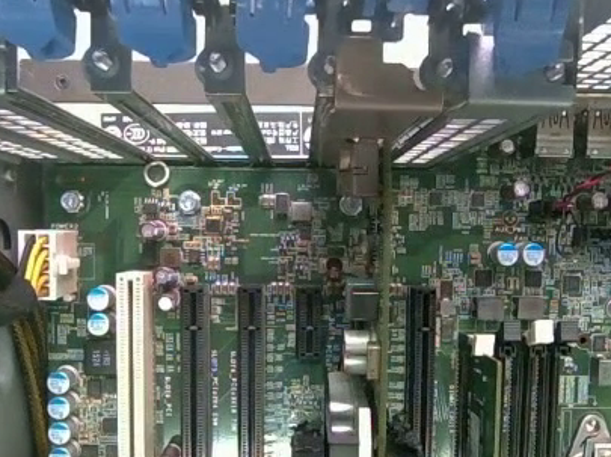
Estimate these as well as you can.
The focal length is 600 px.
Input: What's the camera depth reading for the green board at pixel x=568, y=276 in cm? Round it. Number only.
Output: 22
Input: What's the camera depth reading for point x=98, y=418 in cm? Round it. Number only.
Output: 22
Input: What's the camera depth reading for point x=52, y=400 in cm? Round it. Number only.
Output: 21
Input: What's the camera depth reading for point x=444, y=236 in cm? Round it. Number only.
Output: 22
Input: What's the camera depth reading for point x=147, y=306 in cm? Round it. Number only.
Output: 21
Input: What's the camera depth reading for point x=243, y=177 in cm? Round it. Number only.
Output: 22
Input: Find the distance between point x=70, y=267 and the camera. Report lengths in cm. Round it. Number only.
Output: 20
